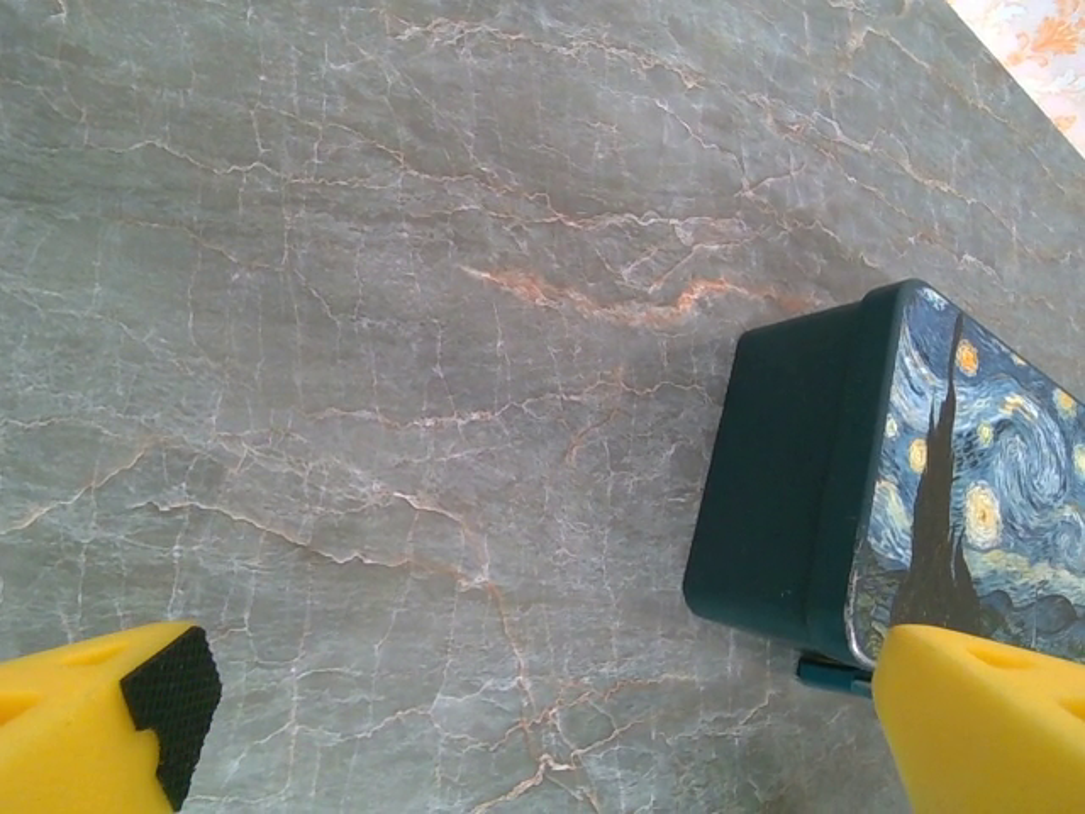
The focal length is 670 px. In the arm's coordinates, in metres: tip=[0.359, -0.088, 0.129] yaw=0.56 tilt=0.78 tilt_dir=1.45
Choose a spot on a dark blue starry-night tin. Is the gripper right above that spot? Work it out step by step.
Dark blue starry-night tin: at (797, 492)
Spot straight below the gripper: (333, 575)
Offset right in the picture ≈ 0.140 m
Offset up in the picture ≈ 0.022 m
Picture right, in the arm's axes = (cos(yaw), sin(yaw)) = (cos(0.56), sin(0.56)) = (0.847, 0.531)
Picture up, in the arm's axes = (-sin(yaw), cos(yaw)) = (-0.531, 0.847)
Move = offset right × picture right + offset up × picture up = 0.140 × (0.847, 0.531) + 0.022 × (-0.531, 0.847) = (0.107, 0.093) m
Target = tip + move = (0.359, -0.088) + (0.107, 0.093) = (0.466, 0.005) m
Length of the move = √(0.107² + 0.093²) = 0.142 m
Lined up (within 0.02 m)? 0.142 ≥ 0.02, so no
